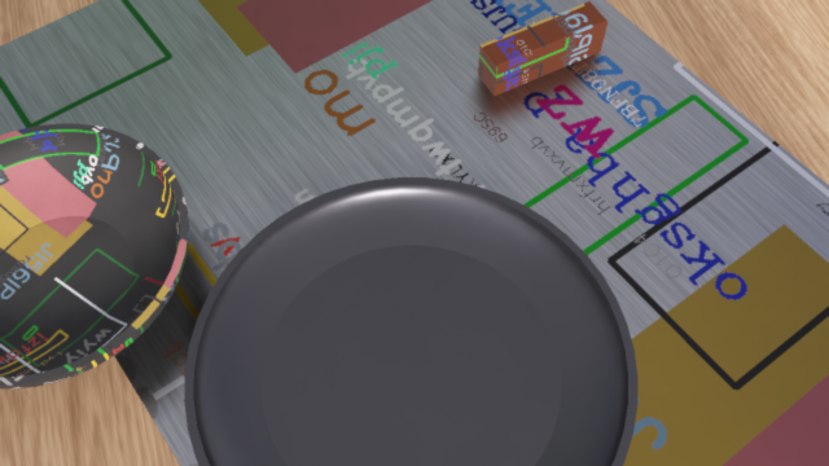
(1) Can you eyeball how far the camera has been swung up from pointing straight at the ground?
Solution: 32 deg
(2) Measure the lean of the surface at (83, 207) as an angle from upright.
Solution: 61 deg
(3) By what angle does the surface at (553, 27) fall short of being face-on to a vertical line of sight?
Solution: 0 deg
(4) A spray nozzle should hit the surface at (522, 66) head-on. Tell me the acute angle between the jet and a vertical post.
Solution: 90 deg
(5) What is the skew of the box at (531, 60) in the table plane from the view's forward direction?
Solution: 62 deg
